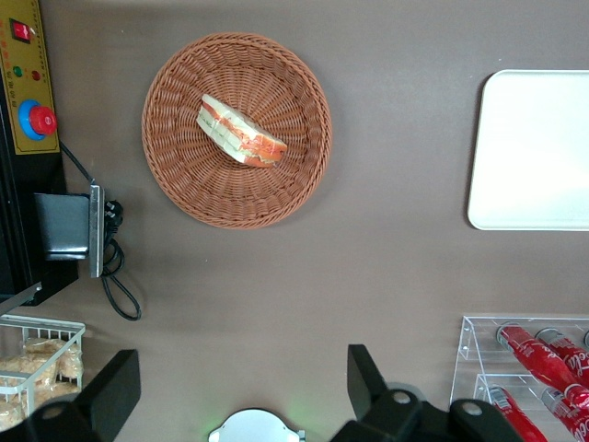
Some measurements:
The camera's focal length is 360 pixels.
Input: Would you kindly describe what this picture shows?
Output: A grey surface seen from above holds a wicker basket with a wrapped sandwich in it, a white tray, a clear bin of red bottles, a white wire basket of packaged food and part of a machine with a yellow control panel.
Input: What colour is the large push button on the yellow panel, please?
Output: The large push button is red with a blue surround.
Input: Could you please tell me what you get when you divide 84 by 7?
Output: It is 12
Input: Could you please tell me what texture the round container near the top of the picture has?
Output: Woven wicker
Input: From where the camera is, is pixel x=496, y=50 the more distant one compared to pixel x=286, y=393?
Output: no
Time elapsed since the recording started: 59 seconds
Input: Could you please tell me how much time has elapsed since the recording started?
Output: 59 seconds have elapsed since the recording started.
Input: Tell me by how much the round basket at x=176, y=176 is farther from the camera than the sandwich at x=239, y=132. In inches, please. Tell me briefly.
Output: It's 4.0 in deeper.
